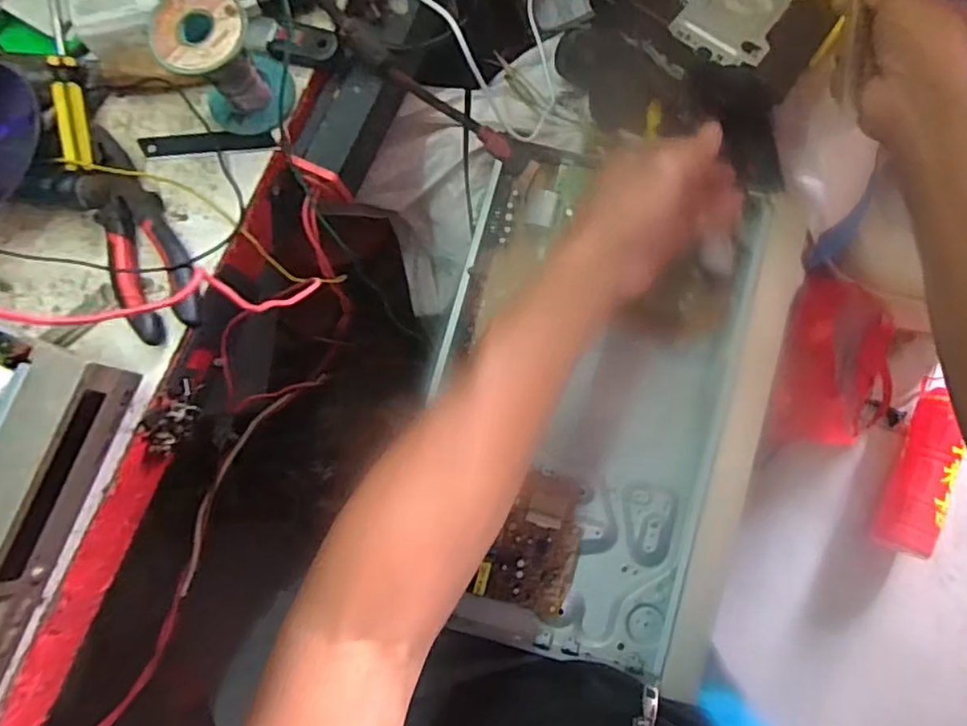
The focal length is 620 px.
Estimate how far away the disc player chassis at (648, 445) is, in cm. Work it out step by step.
Edges: (784, 194), (664, 695)
Actual size across the line of sight ≈ 43.3 cm
Size in pixels = √((784 − 664)² + (695 − 194)²) = 515 px
Depth = focal length × actual size ÷ size in pixels = 620 × 43.3 ÷ 515 = 52.1 cm
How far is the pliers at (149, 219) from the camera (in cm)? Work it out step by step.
Edges: (93, 126), (193, 326)
Actual size across the line of sight ≈ 15.0 cm
Size in pixels = √((193 − 93)² + (326 − 126)²) = 224 px
Depth = focal length × actual size ÷ size in pixels = 620 × 15.0 ÷ 224 = 41.5 cm
